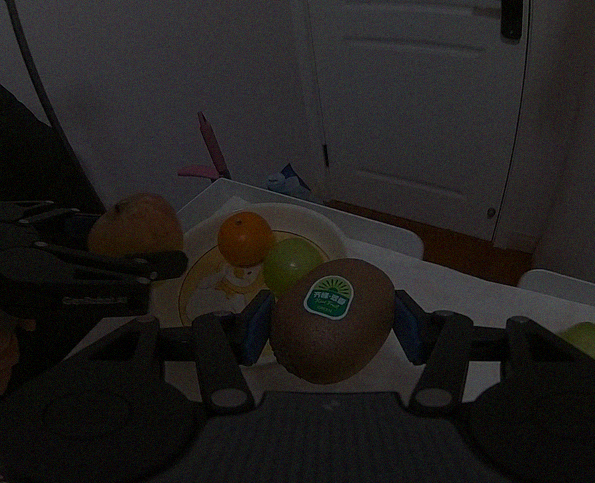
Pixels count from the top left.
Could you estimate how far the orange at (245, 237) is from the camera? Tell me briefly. Depth: 13.6 inches.
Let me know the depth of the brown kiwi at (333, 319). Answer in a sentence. The brown kiwi at (333, 319) sits about 4.7 inches away.
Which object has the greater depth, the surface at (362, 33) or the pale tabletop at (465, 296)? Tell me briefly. The surface at (362, 33), by depth.
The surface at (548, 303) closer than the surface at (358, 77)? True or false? true
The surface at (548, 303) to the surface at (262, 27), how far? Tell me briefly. Roughly 43.9 inches.
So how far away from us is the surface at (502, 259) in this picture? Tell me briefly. Estimated at 47.7 inches.
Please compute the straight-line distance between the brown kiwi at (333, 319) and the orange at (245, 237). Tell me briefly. About 9.3 inches.
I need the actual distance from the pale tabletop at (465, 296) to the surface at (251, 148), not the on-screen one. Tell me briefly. Roughly 39.2 inches.
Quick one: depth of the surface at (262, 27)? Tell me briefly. Looks like 39.0 inches.
